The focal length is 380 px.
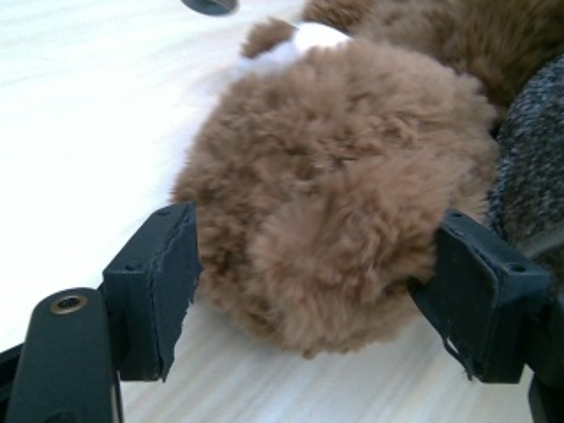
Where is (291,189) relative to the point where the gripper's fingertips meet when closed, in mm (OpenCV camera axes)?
(-4, -14, 0)

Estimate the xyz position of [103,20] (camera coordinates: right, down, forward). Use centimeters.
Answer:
(-12.7, -13.6, 26.6)

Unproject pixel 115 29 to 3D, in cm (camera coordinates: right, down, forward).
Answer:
(-11.8, -12.9, 26.6)

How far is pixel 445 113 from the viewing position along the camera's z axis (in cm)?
10.4

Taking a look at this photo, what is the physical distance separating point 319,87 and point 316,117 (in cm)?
1.0

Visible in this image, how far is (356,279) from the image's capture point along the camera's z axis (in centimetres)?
9.8

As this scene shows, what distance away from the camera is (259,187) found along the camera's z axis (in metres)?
0.127

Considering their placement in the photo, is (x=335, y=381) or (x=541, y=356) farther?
(x=335, y=381)

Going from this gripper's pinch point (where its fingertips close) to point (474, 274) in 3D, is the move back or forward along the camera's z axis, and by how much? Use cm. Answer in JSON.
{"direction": "back", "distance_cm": 3.6}

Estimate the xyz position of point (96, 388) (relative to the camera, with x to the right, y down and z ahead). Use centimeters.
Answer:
(-2.5, 2.4, 5.1)

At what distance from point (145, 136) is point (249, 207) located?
128 mm

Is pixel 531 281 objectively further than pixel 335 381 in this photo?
No

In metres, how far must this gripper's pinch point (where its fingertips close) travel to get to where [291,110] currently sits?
0.039

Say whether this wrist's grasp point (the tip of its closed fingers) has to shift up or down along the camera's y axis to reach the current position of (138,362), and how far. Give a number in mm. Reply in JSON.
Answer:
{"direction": "down", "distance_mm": 23}

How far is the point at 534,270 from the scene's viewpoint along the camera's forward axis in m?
0.071

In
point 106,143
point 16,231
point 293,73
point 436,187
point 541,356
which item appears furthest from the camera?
point 106,143

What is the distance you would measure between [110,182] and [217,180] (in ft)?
0.305

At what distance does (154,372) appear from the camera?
7.6 cm

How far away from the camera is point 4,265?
0.171 m

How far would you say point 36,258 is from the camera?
17.6 cm

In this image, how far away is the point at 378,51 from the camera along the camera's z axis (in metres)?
0.118

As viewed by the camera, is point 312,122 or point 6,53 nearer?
point 312,122

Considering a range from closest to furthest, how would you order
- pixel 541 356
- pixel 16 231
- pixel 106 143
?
pixel 541 356 → pixel 16 231 → pixel 106 143

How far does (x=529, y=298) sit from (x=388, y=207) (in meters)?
0.034

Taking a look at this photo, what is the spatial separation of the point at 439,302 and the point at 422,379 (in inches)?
5.30

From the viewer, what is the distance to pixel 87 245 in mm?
186

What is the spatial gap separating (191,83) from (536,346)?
246 mm
